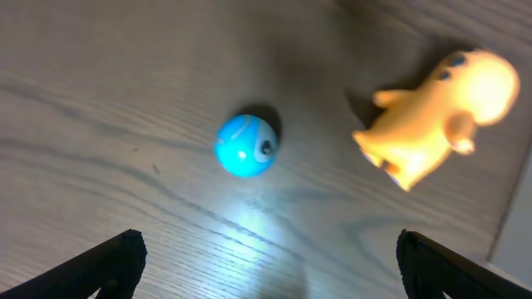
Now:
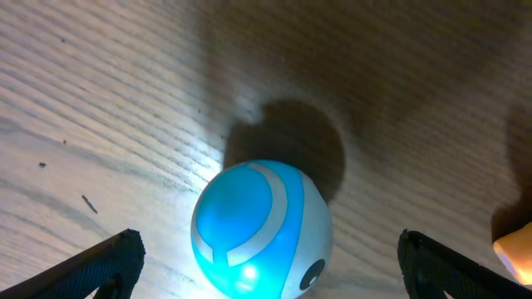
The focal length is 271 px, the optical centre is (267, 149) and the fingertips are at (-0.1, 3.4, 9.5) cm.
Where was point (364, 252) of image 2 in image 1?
[306, 173]
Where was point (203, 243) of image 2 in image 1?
[220, 139]
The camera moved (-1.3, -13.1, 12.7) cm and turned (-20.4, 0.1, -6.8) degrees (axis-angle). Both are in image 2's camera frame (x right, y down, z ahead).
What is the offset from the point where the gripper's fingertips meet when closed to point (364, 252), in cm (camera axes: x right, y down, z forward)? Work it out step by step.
Match in image 1: (306, 173)
Lens distortion: small
With the camera's turn undone = (306, 173) rotated by (20.4, -0.1, 6.8) degrees = (309, 80)
Parallax in y = 80 - 252 = -172 px
Pixels from centre = 80 - 149 = -69 px
Depth = (focal length * move down - pixels from centre * move ahead) / parallax = (271 * (-13.1) - (-69) * 12.7) / (-172) = (-3550.1 - (-876.3)) / (-172) = -2673.8 / (-172) = 15.5 cm
Right of the camera = (x - centre x) * depth / focal length = (364 - 267) * 15.5 / 271 = 5.5 cm
Down from the camera = (y - centre y) * depth / focal length = (252 - 149) * 15.5 / 271 = 5.9 cm
From the fingertips = (right, down, depth) - fingertips = (5.5, 5.9, 15.5) - (-0.1, 3.4, 9.5) = (5.6, 2.5, 6.0) cm
Is that point where the fingertips would close? no
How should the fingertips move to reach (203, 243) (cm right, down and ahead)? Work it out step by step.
Match in image 1: (220, 139)
Lens distortion: small
With the camera's turn undone = (220, 139) rotated by (20.4, -0.1, 6.8) degrees = (223, 31)
Parallax in y = 31 - 243 = -212 px
Pixels from centre = 31 - 149 = -118 px
Depth = (focal length * move down - pixels from centre * move ahead) / parallax = (271 * (-13.1) - (-118) * 12.7) / (-212) = (-3550.1 - (-1498.6)) / (-212) = -2051.5 / (-212) = 9.7 cm
Right of the camera = (x - centre x) * depth / focal length = (203 - 267) * 9.7 / 271 = -2.3 cm
Down from the camera = (y - centre y) * depth / focal length = (243 - 149) * 9.7 / 271 = 3.4 cm
From the fingertips = (right, down, depth) - fingertips = (-2.3, 3.4, 9.7) - (-0.1, 3.4, 9.5) = (-2.2, 0.0, 0.2) cm
Is that point where the fingertips would close? maybe
